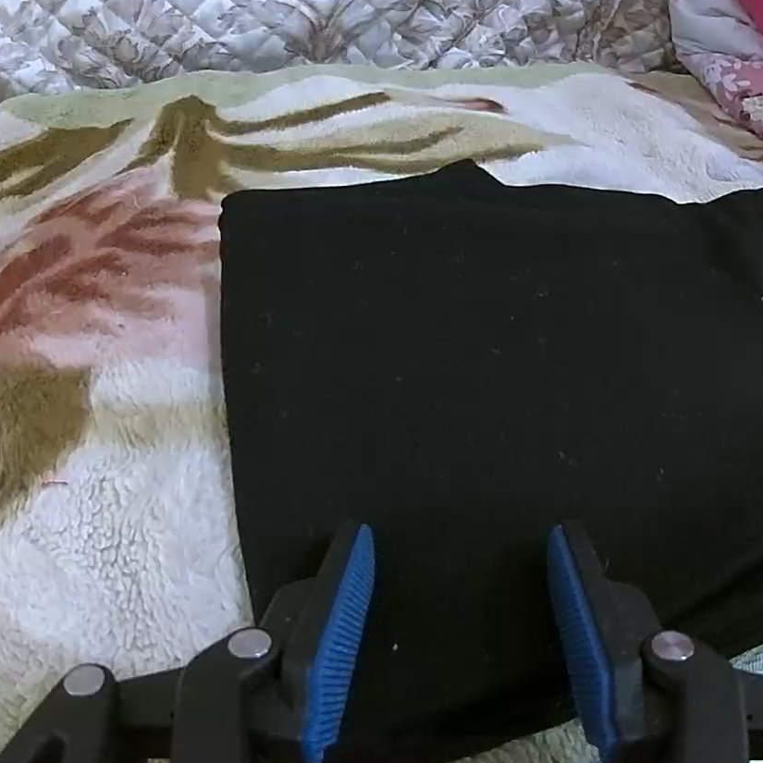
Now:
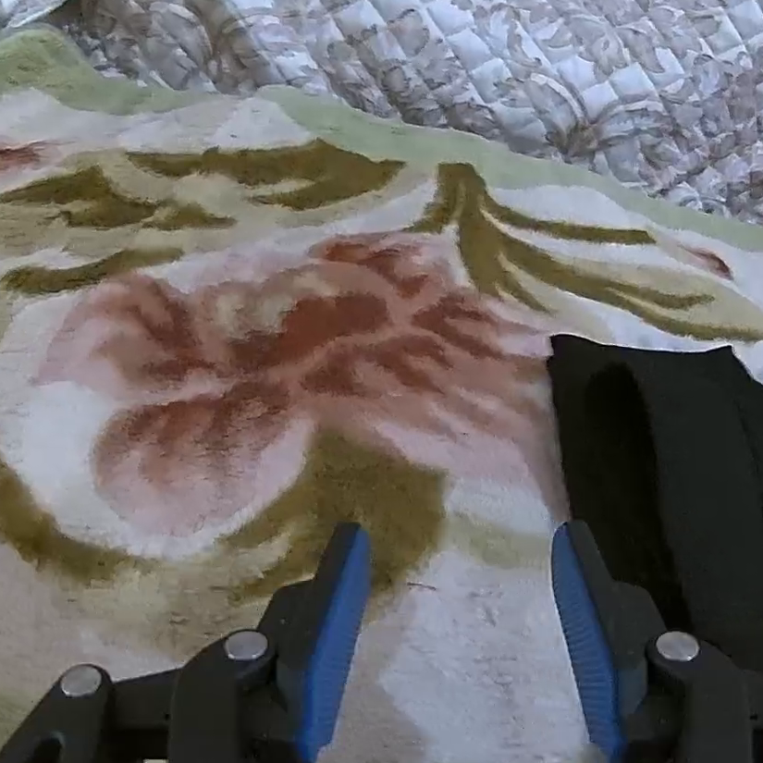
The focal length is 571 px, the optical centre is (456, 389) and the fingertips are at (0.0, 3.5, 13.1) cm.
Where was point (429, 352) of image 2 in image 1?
[104, 265]
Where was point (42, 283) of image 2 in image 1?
out of view
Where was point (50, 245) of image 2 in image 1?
out of view
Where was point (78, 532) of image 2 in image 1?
out of view
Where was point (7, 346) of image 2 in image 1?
out of view
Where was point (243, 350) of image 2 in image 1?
out of view
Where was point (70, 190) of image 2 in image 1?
out of view
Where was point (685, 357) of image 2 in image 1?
[399, 183]
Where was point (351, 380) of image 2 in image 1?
[21, 314]
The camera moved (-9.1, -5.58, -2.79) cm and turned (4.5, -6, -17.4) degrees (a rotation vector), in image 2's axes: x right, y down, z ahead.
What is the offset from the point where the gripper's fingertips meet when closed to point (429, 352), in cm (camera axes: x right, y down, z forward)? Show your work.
Same point in image 1: (104, 265)
Lens distortion: too large to triangulate
Depth ≈ 24.1 cm
Right of the camera = (x − centre x) × depth / focal length = (429 − 456) × 24.1 / 571 = -1.1 cm
Down from the camera = (y − centre y) × depth / focal length = (352 − 389) × 24.1 / 571 = -1.6 cm
Offset = (right, down, depth) − fingertips = (-1.1, -1.6, 24.1) − (0.0, 3.5, 13.1) = (-1.1, -5.1, 11.0) cm
Is that point where the fingertips would close? no
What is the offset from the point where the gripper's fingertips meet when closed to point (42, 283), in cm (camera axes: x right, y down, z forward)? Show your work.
Same point in image 1: out of view, so can't triangulate
Depth ≈ 18.2 cm
Right of the camera ≈ -16.7 cm
Down from the camera ≈ -4.3 cm
Offset = (right, down, depth) − fingertips = (-16.7, -4.3, 18.2) − (0.0, 3.5, 13.1) = (-16.7, -7.8, 5.1) cm
Is that point where the fingertips would close? no
